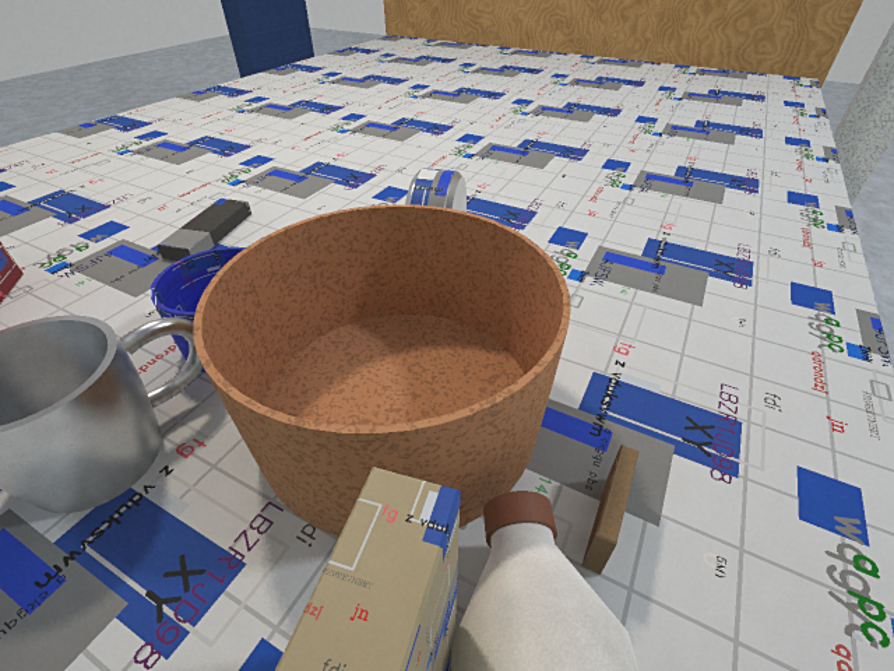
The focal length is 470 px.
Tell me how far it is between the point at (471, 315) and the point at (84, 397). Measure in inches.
9 in
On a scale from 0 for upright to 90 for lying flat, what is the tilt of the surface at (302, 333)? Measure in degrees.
3°
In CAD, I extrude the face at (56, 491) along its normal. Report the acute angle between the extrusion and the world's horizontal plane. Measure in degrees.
7°
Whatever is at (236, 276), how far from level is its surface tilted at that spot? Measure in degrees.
88°
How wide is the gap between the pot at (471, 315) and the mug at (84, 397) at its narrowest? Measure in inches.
1 in
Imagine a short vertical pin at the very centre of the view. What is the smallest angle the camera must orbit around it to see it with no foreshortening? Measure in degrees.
42°
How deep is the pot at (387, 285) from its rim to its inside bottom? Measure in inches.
3 in
